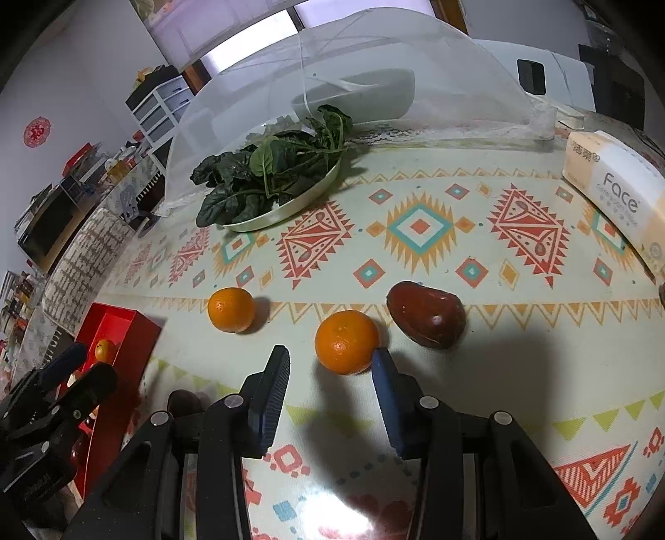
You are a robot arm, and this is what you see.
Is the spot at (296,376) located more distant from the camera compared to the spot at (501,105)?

no

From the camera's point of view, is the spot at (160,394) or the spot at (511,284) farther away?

the spot at (160,394)

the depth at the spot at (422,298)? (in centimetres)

Roughly 12.1 cm from the viewpoint.

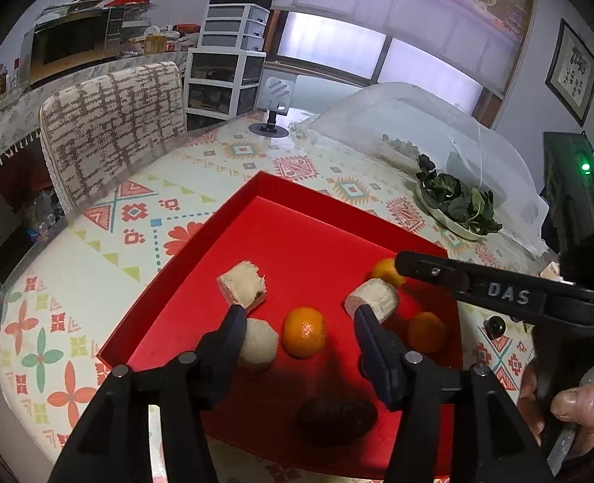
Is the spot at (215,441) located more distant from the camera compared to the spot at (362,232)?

no

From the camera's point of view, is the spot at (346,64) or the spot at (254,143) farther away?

the spot at (346,64)

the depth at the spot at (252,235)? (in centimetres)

Roughly 23.1 cm from the viewpoint.

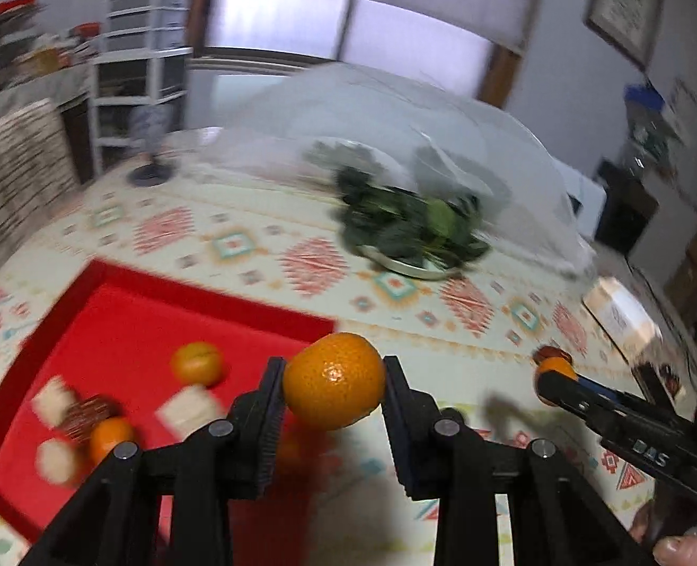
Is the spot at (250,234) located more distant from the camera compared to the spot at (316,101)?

no

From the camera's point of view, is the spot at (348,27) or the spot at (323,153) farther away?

the spot at (348,27)

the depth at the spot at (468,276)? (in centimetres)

Roughly 40.7 cm from the viewpoint.

